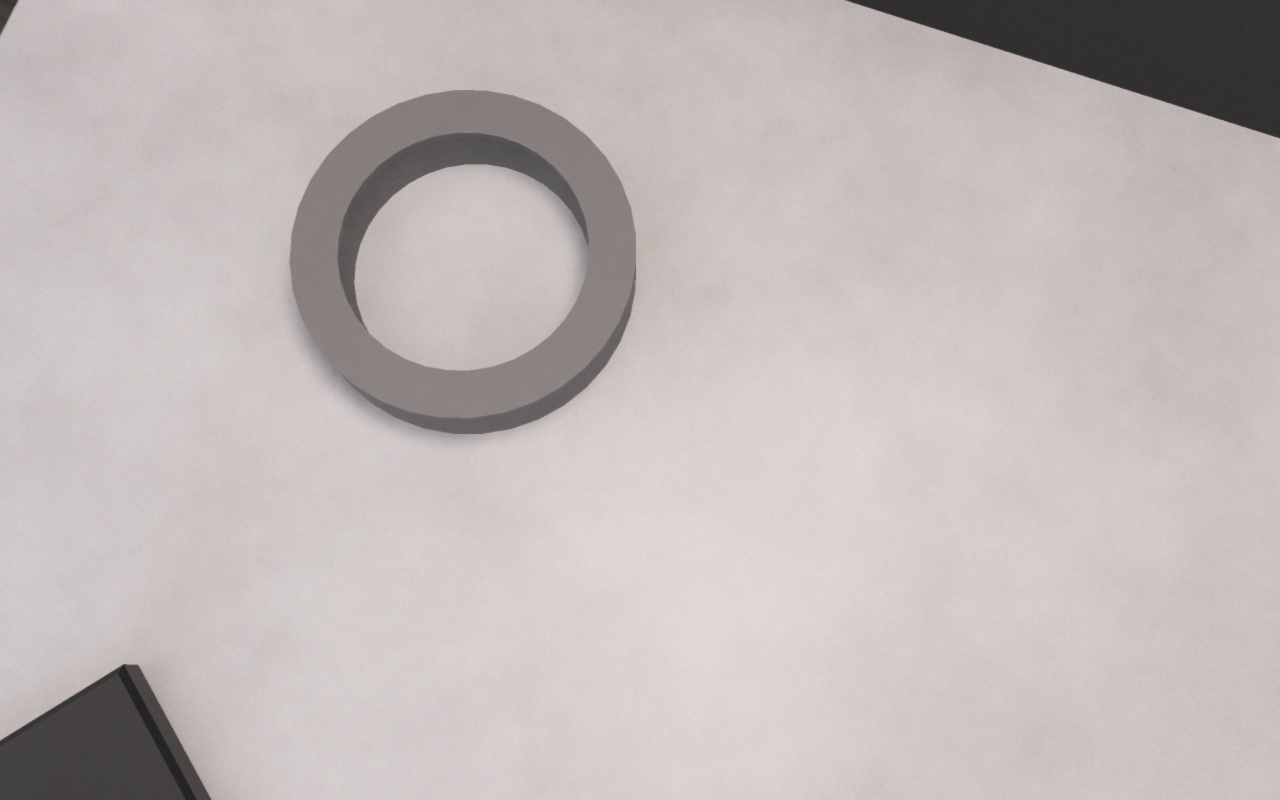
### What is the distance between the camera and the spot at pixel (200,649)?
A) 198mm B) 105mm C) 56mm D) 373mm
D) 373mm

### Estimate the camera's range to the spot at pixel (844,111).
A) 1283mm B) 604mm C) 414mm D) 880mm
C) 414mm

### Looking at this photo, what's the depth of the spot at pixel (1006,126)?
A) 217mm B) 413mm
B) 413mm

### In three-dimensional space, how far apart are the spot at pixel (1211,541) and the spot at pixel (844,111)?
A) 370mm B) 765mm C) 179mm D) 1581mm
C) 179mm

